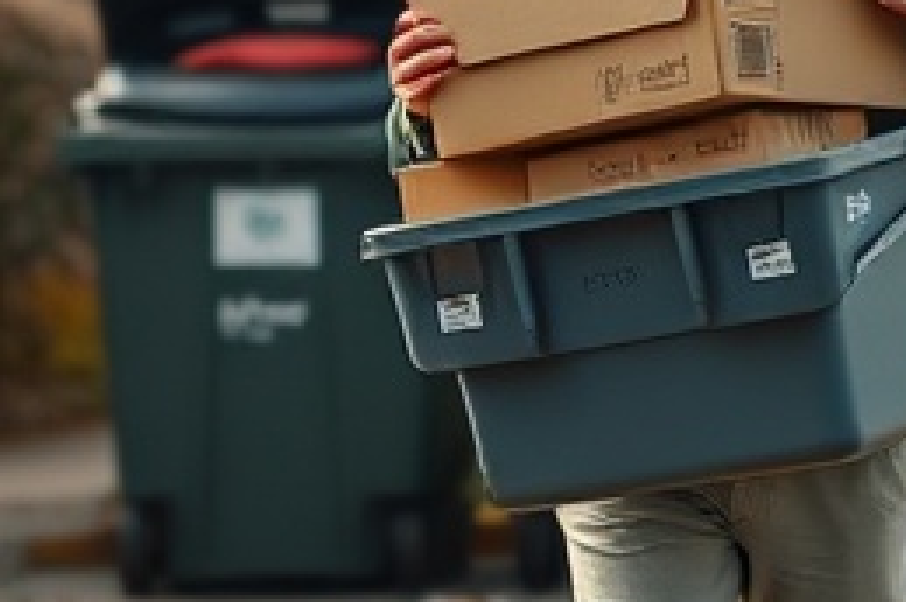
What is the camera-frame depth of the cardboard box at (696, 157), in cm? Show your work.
Opposite edges: (527, 177), (867, 119)
Actual size across the line of sight ≈ 38.4 cm
Size in pixels = √((867 − 527)² + (177 − 119)²) = 345 px
Focal length ≈ 4240 px
Distance = focal length × actual size / size in pixels = 4240 × 38.4 / 345 = 471.9 cm
